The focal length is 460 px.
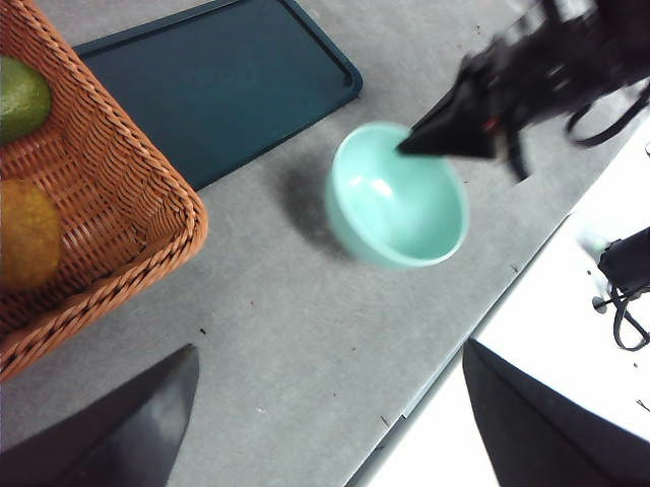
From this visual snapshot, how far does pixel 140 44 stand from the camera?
42.3 centimetres

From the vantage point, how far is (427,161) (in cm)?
41.1

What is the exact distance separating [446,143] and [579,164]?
316mm

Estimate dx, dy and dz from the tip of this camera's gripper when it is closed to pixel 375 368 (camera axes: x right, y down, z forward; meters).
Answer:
(0.034, 0.074, 0.260)

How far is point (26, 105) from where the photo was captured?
315 millimetres

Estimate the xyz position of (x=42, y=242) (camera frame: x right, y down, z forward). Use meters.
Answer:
(-0.178, -0.001, 0.284)

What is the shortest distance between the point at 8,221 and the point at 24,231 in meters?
0.010

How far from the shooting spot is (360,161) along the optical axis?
0.412m

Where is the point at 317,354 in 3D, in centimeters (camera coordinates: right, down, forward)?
(-1.2, 8.9, 37.0)

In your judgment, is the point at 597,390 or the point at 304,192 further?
the point at 597,390

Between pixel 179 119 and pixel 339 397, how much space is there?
273 mm

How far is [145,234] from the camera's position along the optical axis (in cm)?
34.4

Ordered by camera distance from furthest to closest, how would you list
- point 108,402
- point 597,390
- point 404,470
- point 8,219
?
point 597,390 > point 404,470 > point 8,219 > point 108,402

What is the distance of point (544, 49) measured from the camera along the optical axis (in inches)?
11.91

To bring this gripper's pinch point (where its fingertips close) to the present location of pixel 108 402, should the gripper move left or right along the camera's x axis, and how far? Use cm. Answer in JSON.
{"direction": "left", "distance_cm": 4.5}

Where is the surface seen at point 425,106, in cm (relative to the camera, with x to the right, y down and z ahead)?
(10.7, -16.0, 53.4)

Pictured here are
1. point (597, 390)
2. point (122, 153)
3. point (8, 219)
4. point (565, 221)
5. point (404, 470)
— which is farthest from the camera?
point (565, 221)

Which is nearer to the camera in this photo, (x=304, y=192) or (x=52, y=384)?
(x=52, y=384)

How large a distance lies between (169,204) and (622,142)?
0.626m

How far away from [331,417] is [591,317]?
1.031 feet

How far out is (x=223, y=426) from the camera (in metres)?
0.325

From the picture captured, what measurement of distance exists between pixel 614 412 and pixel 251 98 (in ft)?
1.535

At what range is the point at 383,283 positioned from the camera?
41.8cm

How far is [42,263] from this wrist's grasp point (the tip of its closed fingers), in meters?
0.240

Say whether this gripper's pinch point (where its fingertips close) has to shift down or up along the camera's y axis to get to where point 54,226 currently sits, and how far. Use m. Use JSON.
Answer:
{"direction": "up", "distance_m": 0.041}

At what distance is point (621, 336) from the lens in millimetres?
496

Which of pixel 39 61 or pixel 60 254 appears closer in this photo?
pixel 60 254
